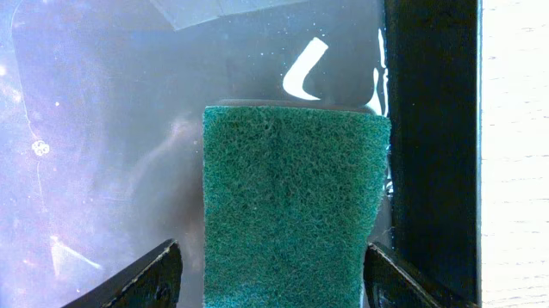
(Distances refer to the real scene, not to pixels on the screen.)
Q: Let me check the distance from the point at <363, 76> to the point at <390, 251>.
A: 2.5 in
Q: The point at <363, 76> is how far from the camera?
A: 4.2 in
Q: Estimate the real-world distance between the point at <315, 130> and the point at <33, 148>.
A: 4.5 in
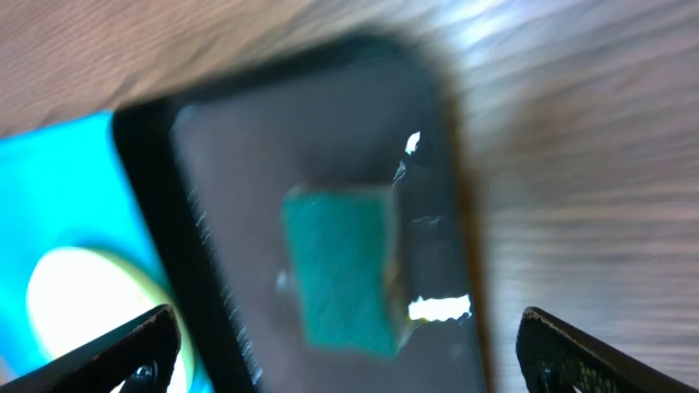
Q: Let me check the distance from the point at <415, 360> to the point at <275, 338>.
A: 4.1 in
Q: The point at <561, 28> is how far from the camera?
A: 5.5 in
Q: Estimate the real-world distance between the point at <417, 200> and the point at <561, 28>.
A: 3.8 in
